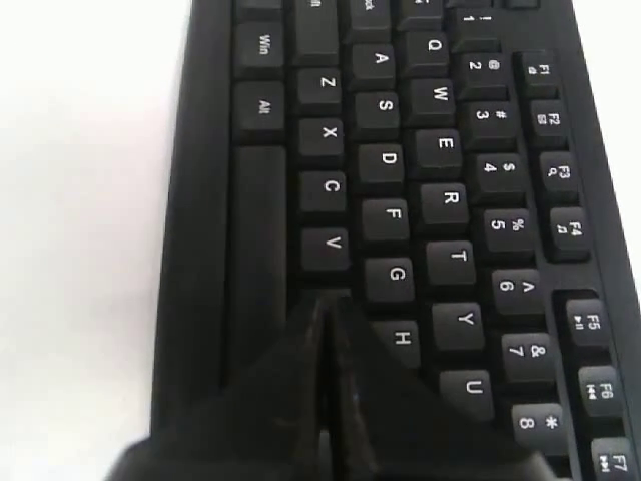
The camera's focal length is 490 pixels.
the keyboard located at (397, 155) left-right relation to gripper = right
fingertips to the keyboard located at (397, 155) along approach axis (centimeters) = 5
